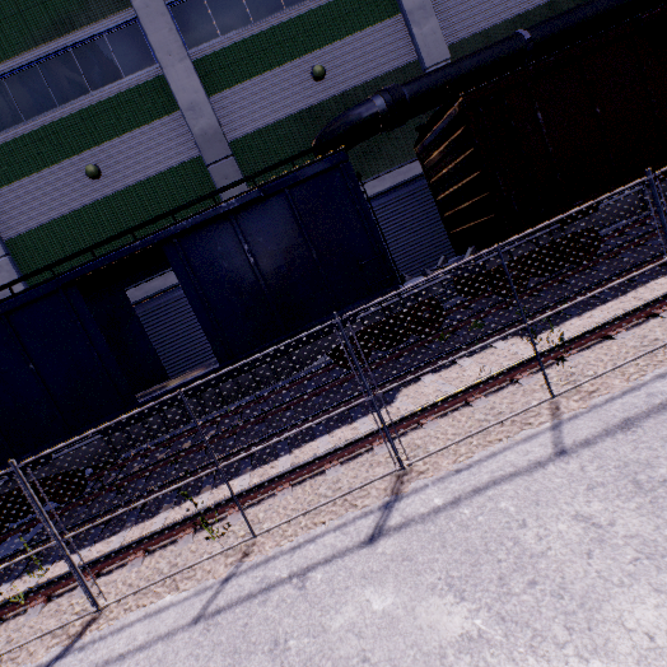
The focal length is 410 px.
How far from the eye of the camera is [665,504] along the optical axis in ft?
11.5

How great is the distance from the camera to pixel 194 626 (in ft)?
12.7

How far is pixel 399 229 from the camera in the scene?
15.0 m

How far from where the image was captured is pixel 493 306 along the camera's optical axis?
10.4 m

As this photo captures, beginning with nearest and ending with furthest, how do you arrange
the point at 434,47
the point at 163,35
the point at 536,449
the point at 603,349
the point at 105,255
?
the point at 536,449
the point at 603,349
the point at 105,255
the point at 163,35
the point at 434,47

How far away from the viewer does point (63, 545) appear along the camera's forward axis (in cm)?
460

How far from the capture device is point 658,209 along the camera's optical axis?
531 cm

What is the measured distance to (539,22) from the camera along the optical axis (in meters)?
15.0

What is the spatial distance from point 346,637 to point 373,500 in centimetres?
170

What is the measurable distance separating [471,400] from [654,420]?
2072 mm

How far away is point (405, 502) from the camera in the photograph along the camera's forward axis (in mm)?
4524

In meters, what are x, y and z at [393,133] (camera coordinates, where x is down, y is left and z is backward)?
(-6.83, -2.02, -14.50)

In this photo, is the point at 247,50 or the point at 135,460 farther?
the point at 247,50

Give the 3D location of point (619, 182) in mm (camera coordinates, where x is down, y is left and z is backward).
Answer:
(-3503, -6665, -10191)

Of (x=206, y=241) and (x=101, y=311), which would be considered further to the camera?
(x=101, y=311)

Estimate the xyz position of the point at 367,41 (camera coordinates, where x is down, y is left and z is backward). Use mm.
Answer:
(-9669, -1068, -14164)

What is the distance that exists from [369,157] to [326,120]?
6.19 feet

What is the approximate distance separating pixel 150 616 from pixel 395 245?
1313cm

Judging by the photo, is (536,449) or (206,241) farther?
(206,241)

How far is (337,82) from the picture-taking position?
14.1m

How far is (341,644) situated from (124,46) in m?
16.8

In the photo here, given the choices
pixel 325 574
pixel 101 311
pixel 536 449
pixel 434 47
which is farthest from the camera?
pixel 434 47

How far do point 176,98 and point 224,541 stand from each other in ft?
44.4
